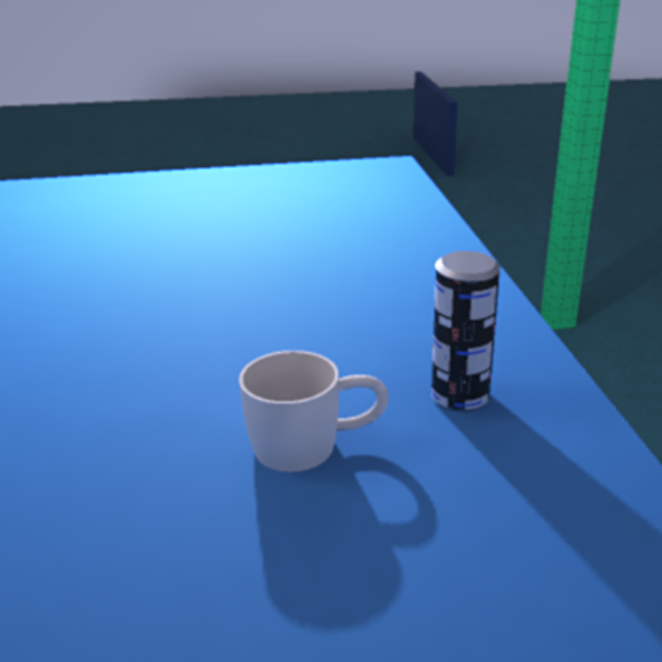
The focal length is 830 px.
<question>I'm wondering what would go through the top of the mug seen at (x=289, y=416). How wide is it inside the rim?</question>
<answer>7 cm</answer>
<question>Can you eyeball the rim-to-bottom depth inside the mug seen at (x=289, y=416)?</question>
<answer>7 cm</answer>
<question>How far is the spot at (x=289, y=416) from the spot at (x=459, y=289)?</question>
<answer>17 cm</answer>
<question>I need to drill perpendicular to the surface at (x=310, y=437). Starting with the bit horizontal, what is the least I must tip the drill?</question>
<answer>5°</answer>
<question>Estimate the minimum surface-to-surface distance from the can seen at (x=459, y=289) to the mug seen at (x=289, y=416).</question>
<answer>6 cm</answer>
